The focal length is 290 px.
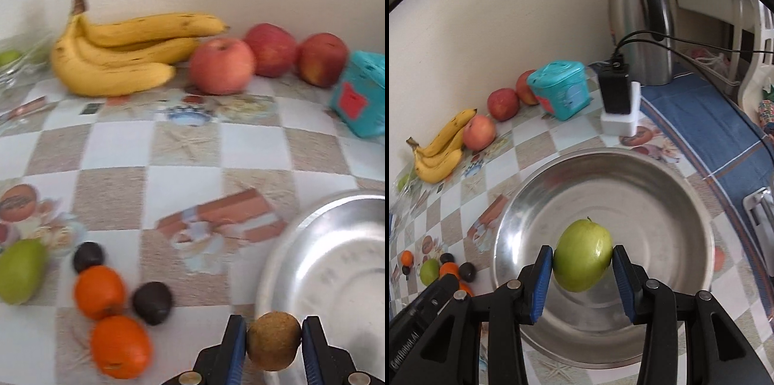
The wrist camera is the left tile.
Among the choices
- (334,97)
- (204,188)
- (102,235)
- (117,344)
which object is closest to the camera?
(117,344)

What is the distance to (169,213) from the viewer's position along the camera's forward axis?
237mm

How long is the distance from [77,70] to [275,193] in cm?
27.1

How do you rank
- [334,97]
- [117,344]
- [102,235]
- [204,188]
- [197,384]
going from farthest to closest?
[334,97] → [204,188] → [102,235] → [117,344] → [197,384]

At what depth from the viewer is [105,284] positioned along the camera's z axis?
17.3cm

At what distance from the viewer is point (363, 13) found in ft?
1.13

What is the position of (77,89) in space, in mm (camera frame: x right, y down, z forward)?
(-144, -127, 321)

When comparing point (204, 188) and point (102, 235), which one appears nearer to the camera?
point (102, 235)

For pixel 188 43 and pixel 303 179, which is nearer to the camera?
pixel 303 179

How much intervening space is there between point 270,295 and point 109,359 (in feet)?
0.35

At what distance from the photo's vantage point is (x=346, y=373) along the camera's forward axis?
63 mm

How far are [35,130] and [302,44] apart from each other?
1.146 feet

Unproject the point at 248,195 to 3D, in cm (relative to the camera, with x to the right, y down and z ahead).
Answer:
(4.8, 0.3, 24.7)

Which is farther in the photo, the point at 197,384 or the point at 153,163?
the point at 153,163

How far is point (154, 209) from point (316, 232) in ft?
0.43

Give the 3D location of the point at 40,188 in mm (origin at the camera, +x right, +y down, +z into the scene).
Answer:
(-148, -10, 255)

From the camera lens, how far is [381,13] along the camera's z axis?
0.34 meters

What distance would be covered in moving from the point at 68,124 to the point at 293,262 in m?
0.27

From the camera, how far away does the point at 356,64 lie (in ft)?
0.87

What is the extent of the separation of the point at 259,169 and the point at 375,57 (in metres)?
0.20

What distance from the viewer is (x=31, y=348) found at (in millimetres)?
174

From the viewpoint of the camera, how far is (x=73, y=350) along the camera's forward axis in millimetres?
175

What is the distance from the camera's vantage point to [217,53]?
29.7 cm
